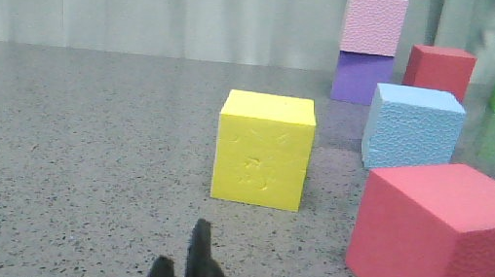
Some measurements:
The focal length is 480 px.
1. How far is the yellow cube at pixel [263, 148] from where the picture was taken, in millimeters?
Somewhere near 305 millimeters.
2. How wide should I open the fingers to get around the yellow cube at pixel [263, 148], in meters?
0.060 meters wide.
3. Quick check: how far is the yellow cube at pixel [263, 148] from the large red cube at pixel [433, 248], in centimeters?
Approximately 12.5 centimeters.
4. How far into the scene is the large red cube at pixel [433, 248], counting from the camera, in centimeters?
Roughly 20.7 centimeters from the viewpoint.
